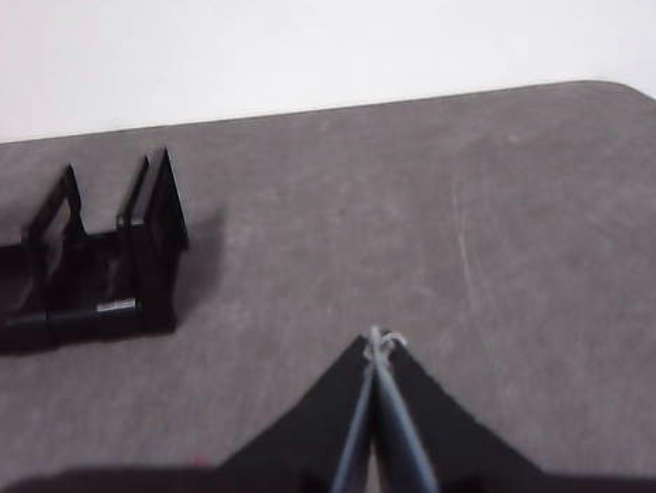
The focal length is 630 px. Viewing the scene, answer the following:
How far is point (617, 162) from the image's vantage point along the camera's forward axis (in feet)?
1.81

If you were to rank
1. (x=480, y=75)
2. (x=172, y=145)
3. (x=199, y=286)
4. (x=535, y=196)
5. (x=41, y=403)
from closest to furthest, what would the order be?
(x=41, y=403) → (x=199, y=286) → (x=535, y=196) → (x=172, y=145) → (x=480, y=75)

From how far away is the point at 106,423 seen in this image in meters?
0.34

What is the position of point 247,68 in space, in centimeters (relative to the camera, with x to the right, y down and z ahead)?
(-9.3, -20.6, 73.6)

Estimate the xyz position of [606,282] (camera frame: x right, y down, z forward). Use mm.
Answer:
(178, 23, 396)

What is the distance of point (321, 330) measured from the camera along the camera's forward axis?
38.6 cm

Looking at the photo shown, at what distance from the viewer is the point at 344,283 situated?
16.85 inches

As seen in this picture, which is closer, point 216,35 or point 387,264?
point 387,264

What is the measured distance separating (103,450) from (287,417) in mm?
258

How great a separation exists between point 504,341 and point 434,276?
0.08 m

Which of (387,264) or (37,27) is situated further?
(37,27)

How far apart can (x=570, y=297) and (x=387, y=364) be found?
30.6 centimetres

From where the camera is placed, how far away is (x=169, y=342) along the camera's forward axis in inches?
15.39

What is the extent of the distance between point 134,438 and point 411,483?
0.872ft

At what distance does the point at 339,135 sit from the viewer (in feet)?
2.23

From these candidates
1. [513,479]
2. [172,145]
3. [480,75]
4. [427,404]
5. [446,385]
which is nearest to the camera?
[513,479]

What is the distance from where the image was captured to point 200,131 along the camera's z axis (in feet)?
2.41

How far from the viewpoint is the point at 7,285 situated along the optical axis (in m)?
0.45

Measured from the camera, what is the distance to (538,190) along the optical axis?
0.52m

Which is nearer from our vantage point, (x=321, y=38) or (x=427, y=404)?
(x=427, y=404)

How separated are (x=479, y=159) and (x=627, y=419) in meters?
0.34

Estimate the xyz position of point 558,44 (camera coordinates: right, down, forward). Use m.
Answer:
(0.277, -0.244, 0.741)

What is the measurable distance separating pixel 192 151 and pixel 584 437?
0.51 metres
